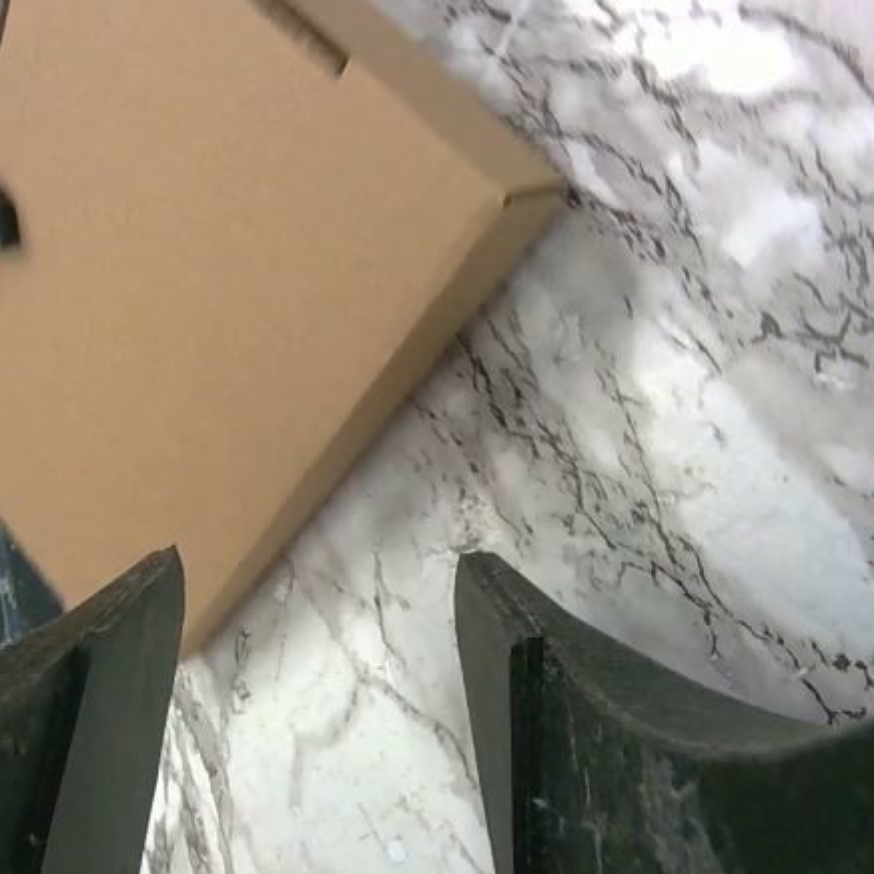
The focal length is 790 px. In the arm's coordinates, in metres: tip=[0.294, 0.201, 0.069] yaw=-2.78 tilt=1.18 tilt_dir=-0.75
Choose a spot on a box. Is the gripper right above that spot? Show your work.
Box: at (273, 209)
Spot straight below the gripper: (500, 560)
Error right in the image ≈ -0.017 m
Error up in the image ≈ 0.076 m
Image right, in the arm's axes = (cos(yaw), sin(yaw)) = (cos(-2.78), sin(-2.78)) = (-0.935, -0.354)
Image up, in the arm's axes = (-sin(yaw), cos(yaw)) = (0.354, -0.935)
Move = error right * image right + error up * image up = -0.017 * (-0.935, -0.354) + 0.076 * (0.354, -0.935) = (0.043, -0.065) m
Target = tip + move = (0.294, 0.201) + (0.043, -0.065) = (0.337, 0.136) m
Length of the move = sqrt(0.043^2 + (-0.065)^2) = 0.078 m
Lined up (within 0.02 m)? 0.078 >= 0.02, so no
